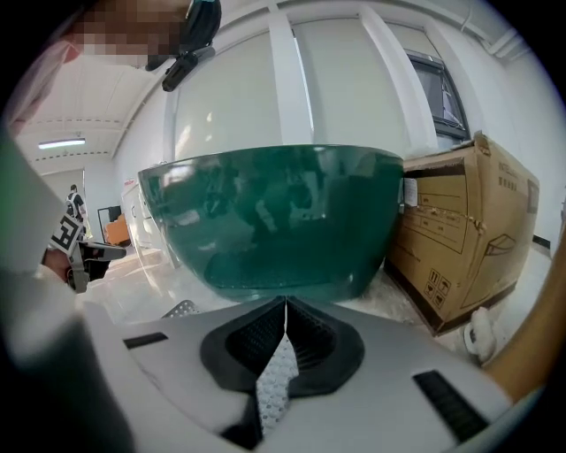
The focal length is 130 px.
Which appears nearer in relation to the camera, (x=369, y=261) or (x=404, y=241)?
(x=369, y=261)

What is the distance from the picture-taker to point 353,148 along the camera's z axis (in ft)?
0.847

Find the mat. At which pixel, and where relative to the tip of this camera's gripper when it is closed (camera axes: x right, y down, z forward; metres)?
(181,309), offset (-0.437, 0.290, 0.335)

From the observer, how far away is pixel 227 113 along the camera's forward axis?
40.55 inches

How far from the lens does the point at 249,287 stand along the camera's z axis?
0.468 metres

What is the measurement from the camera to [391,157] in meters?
0.272

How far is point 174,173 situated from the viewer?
0.315 metres

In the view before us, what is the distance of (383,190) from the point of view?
11.87 inches

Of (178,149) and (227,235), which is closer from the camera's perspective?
(227,235)

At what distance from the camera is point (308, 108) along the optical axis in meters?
0.762

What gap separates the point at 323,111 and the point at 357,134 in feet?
1.093

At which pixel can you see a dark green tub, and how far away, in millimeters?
(283, 221), 344 millimeters

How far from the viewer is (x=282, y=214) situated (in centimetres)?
33.6

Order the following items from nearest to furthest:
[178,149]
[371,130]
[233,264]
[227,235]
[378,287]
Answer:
[227,235] < [233,264] < [378,287] < [371,130] < [178,149]

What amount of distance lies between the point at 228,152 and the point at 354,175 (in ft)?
1.013

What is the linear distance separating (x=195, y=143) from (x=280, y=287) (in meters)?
1.728

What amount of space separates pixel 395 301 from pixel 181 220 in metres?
0.843

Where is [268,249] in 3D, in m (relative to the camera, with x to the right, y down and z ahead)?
(-0.048, 0.059, 0.385)

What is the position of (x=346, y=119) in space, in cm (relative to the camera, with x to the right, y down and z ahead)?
(47.3, -85.4, 80.8)
